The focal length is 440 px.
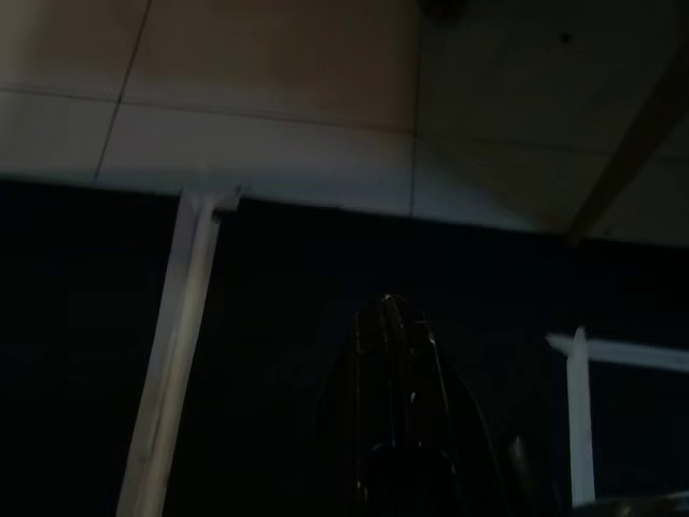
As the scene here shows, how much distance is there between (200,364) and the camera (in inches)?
23.36

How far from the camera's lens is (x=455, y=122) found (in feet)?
2.517

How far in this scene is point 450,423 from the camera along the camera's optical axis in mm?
72

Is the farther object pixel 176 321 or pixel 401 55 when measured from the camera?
pixel 401 55

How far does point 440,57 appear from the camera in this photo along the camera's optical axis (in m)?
0.808

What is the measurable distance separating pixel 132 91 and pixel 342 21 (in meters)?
0.402

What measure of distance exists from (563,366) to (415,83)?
53.6cm

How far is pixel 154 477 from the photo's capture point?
0.547 meters

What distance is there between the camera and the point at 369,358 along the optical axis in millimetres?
82

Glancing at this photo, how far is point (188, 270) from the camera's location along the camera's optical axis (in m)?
0.629

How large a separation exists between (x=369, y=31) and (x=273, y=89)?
0.727 feet

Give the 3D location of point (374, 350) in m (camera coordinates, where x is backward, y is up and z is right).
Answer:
(-0.084, -0.018, 0.005)

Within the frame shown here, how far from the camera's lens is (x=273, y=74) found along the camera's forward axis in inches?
30.35

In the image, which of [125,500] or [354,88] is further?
[354,88]

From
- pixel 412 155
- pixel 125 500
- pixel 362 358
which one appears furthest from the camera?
pixel 412 155

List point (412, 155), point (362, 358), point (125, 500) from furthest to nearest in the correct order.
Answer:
point (412, 155), point (125, 500), point (362, 358)

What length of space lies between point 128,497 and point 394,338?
603 mm

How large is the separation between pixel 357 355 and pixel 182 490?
577 mm

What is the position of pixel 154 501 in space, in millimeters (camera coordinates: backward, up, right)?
(-538, -304, -241)

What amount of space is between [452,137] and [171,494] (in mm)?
685

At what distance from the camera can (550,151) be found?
30.19 inches

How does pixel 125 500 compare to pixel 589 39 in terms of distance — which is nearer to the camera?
pixel 125 500

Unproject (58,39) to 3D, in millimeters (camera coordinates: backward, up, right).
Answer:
(-774, 394, -519)
